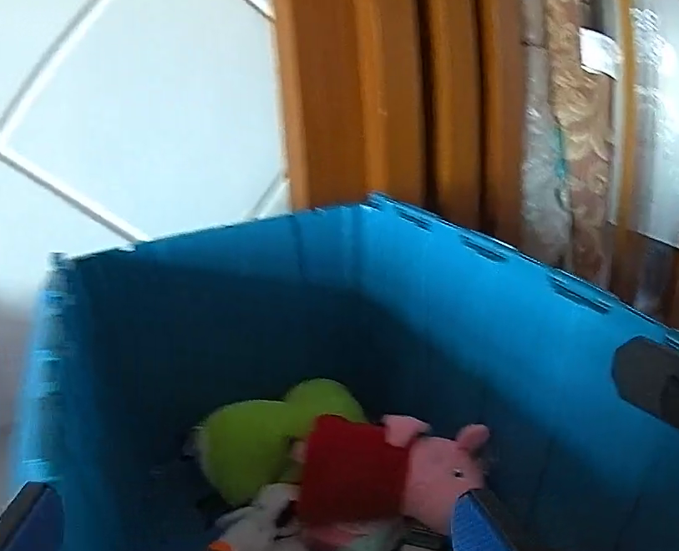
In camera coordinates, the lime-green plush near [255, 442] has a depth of fifty-one centimetres.
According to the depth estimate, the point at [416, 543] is forty-four centimetres from the camera.
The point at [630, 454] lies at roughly thirty-three centimetres from the camera.
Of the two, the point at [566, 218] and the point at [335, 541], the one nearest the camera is the point at [335, 541].
